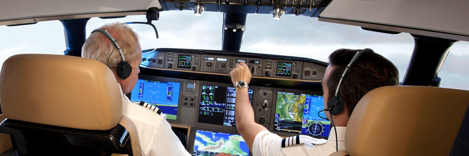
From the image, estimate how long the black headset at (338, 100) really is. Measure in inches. The span of the black headset at (338, 100) along its longest direction is 11 inches.
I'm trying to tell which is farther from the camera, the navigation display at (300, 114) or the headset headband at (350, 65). In this photo, of the navigation display at (300, 114) and the headset headband at (350, 65), the more distant one is the navigation display.
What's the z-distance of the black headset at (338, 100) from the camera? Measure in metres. The estimated depth of the black headset at (338, 100) from the camera is 0.80 metres.
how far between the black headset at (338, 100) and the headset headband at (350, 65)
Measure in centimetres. The Euclidean distance from the black headset at (338, 100) to the headset headband at (350, 65) measures 10 centimetres.
